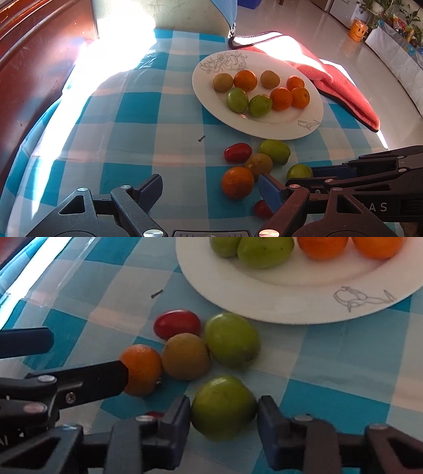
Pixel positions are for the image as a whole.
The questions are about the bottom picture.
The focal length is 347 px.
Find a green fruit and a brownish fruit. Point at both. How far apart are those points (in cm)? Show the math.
Green fruit: at (230, 339), depth ≈ 18.6 cm
Brownish fruit: at (185, 356), depth ≈ 19.2 cm
Gap across the image ≈ 2.7 cm
Depth gap = 19.2 - 18.6 = 0.6 cm
Distance = √(gap across the image² + depth gap²) = √(2.7² + 0.6²) = 2.8 cm
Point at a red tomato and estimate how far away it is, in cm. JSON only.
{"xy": [176, 324], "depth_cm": 21.3}
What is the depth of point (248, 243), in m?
0.216
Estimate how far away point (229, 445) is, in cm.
17.7
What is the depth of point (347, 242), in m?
0.201
